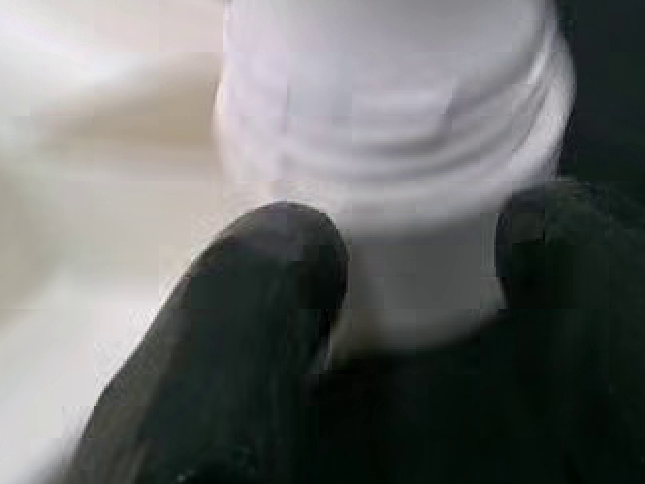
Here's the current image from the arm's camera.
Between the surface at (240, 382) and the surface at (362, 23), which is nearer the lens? the surface at (240, 382)
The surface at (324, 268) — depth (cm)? 8 centimetres
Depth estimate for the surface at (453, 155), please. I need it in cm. 9 centimetres
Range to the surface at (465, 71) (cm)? 9 centimetres
